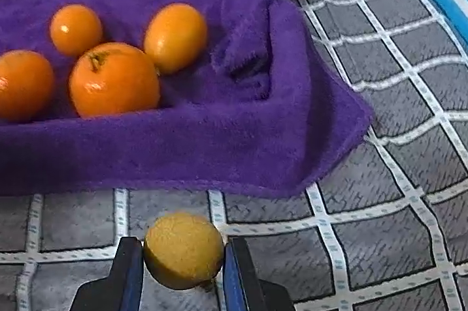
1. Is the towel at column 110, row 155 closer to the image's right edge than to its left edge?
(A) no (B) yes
A
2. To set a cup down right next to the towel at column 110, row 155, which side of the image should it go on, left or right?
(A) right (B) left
B
